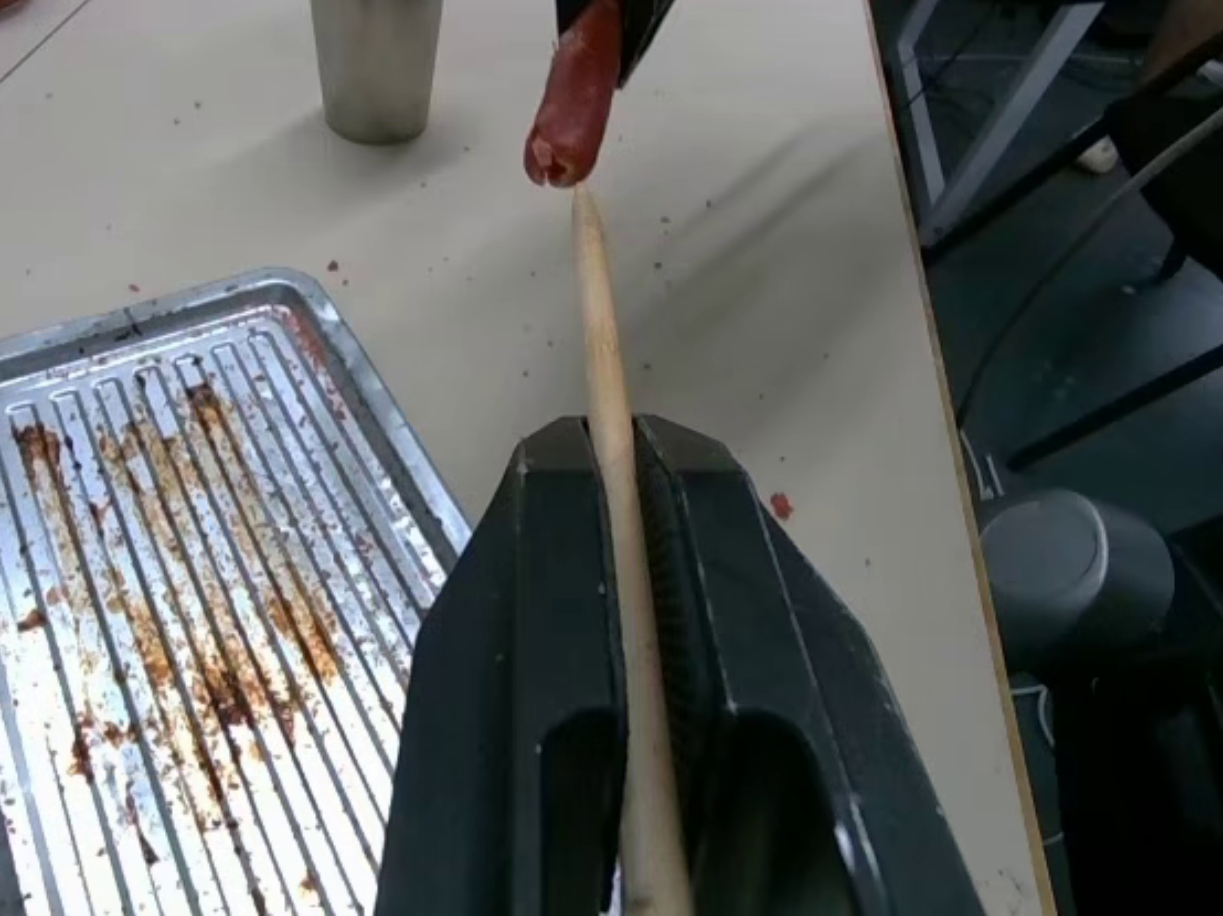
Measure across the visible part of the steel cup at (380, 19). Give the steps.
True size ≈ 5.1 cm
Opposite edges: (312, 19), (440, 19)
Size in the image = 440 - 312 = 128 px
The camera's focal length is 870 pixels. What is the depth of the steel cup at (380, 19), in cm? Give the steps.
Distance from the camera = focal length · true size / size in the image = 870 · 5.1 / 128 = 34.7 cm
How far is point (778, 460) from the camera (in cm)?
29.8
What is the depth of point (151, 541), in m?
0.241
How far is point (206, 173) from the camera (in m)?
0.358
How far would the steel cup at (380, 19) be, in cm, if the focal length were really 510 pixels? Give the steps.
Distance from the camera = focal length · true size / size in the image = 510 · 5.1 / 128 = 20.3 cm
